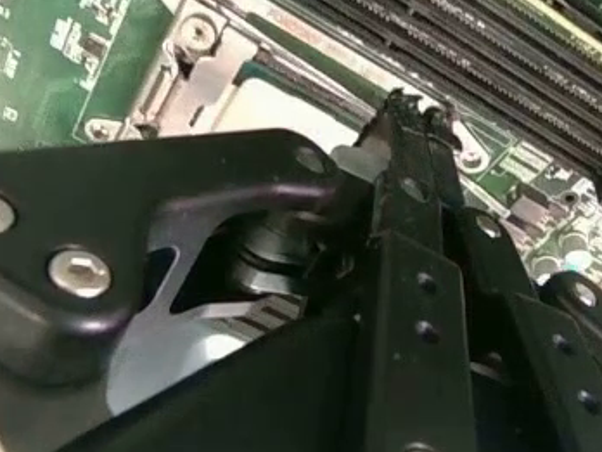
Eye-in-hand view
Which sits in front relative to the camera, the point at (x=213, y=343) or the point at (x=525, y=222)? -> the point at (x=525, y=222)
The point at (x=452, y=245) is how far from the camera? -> 11.6 centimetres
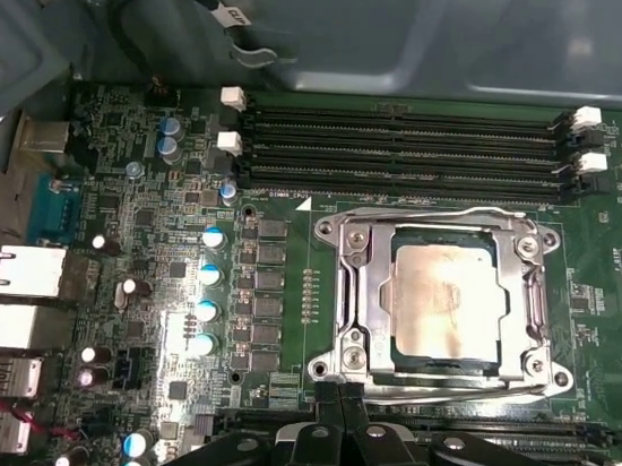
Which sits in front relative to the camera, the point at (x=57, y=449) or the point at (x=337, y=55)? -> the point at (x=57, y=449)
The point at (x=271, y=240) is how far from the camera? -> 18.1 centimetres
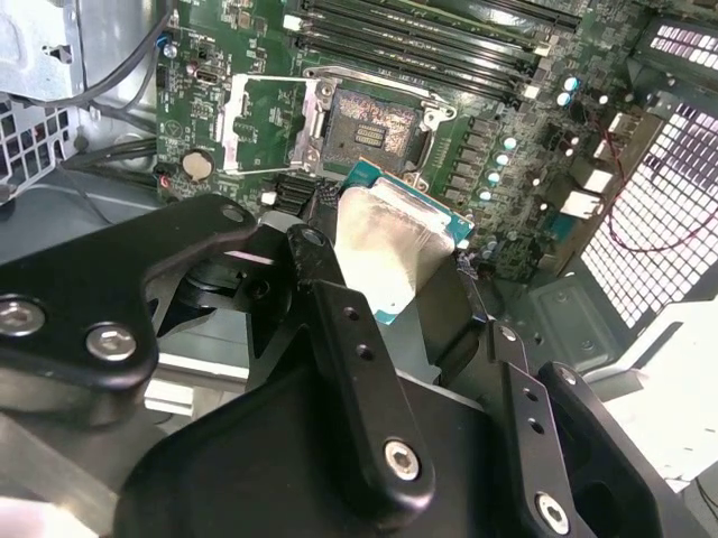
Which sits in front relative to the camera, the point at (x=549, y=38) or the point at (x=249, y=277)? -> the point at (x=249, y=277)
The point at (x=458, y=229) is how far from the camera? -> 14.7 centimetres
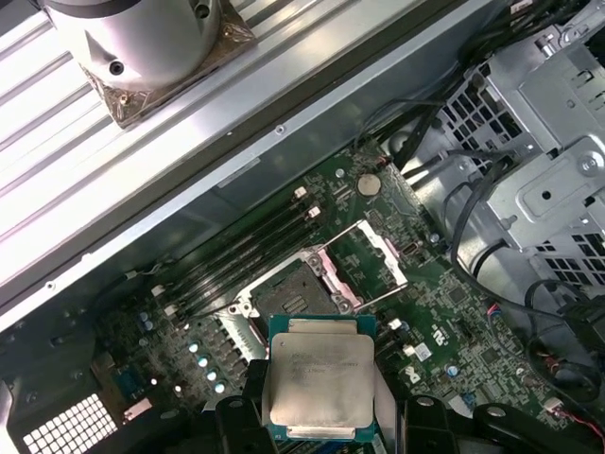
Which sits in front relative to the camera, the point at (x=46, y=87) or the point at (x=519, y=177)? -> the point at (x=519, y=177)
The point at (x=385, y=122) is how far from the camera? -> 34.2 centimetres
